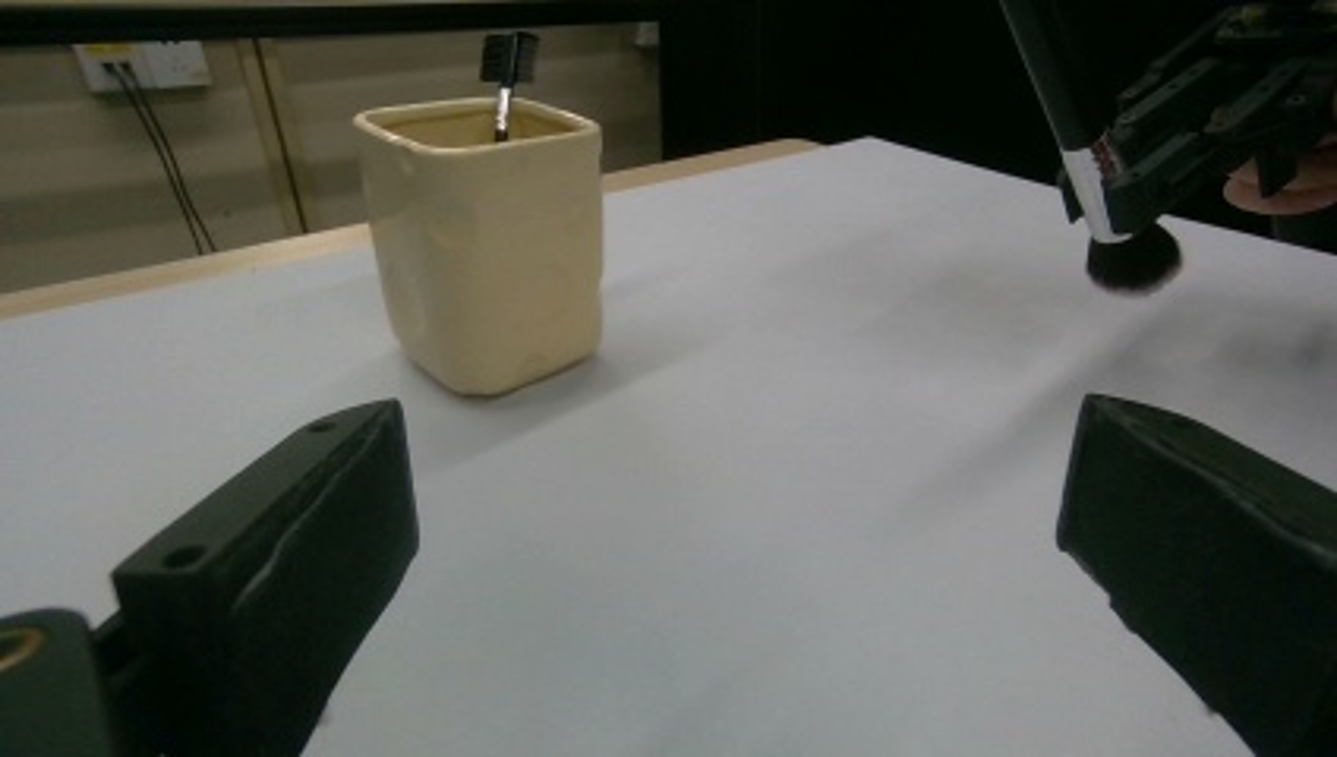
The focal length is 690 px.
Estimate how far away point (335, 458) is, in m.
0.075
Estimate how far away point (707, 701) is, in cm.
18.7
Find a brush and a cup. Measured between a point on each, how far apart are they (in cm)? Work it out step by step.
Brush: at (509, 48), depth ≈ 30.9 cm
Cup: at (484, 206), depth ≈ 25.0 cm
Difference in the image plane ≈ 8.7 cm
Depth difference = 30.9 - 25.0 = 5.9 cm
Straight-line distance = √(difference in the image plane² + depth difference²) = √(8.7² + 5.9²) = 10.5 cm
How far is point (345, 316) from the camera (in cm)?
35.7
